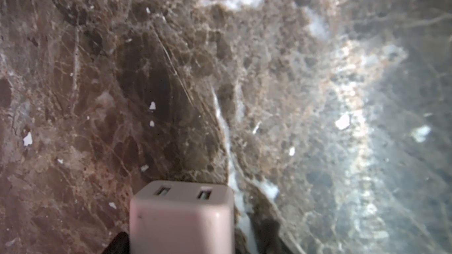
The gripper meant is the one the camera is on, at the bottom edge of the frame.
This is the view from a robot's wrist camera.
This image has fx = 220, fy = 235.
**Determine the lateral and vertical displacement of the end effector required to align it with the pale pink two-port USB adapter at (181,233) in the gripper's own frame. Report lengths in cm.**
left by 0.5 / up by 1.7

